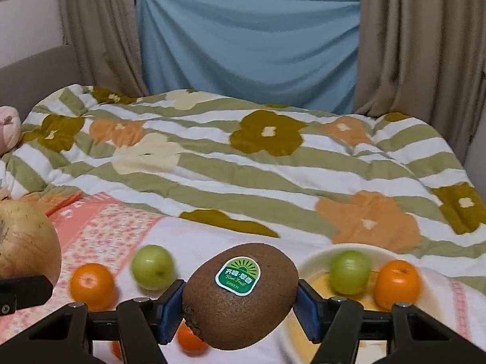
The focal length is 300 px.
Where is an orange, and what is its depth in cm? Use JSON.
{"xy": [398, 282], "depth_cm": 29.4}
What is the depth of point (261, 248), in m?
0.14
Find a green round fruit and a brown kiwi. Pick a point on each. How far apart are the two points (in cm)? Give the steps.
Green round fruit: pixel (349, 274), depth: about 31.5 cm
Brown kiwi: pixel (227, 319), depth: about 11.5 cm
Offset in the image plane: about 13.3 cm
Depth offset = 31.5 - 11.5 = 20.0 cm
Distance = sqrt(offset in the image plane^2 + depth offset^2) = sqrt(13.3^2 + 20.0^2) = 24.0 cm
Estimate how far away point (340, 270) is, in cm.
32.2
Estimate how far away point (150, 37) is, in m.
1.40
